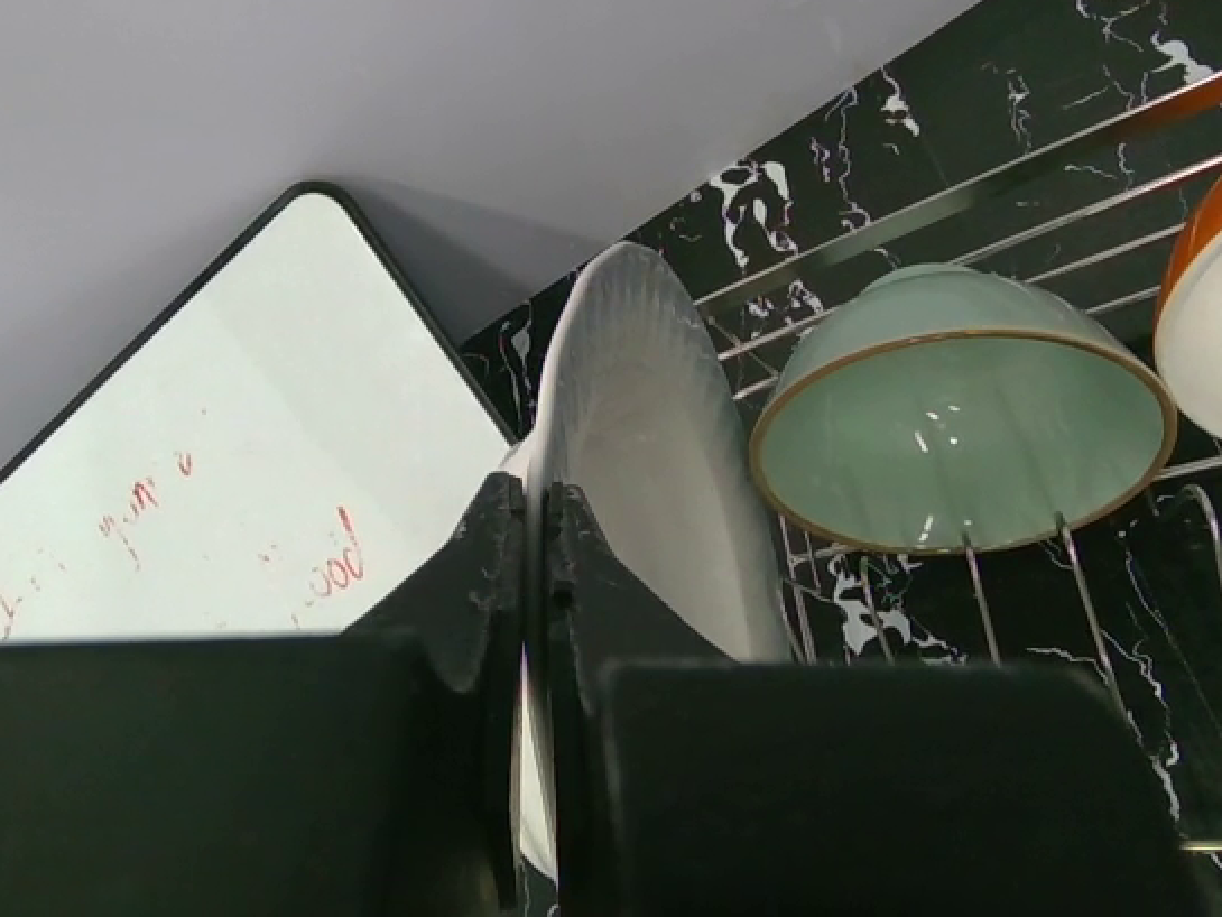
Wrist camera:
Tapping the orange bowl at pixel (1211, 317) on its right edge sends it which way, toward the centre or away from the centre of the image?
toward the centre
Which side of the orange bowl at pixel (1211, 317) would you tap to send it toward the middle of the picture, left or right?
right
